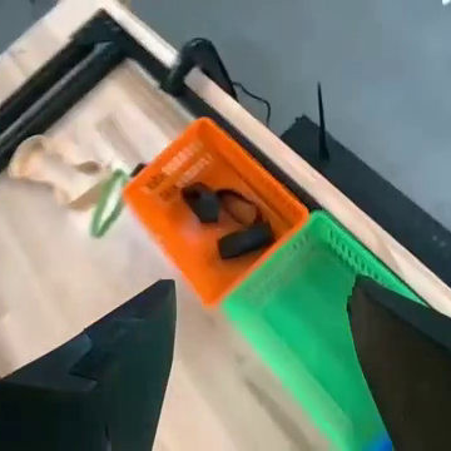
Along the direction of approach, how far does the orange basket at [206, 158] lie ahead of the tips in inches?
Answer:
13.0
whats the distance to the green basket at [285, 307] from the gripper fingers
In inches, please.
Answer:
10.6
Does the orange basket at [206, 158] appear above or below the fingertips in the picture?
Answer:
above
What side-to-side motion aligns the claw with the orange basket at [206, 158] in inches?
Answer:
1.4 left
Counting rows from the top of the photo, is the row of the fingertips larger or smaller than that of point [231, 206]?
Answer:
larger
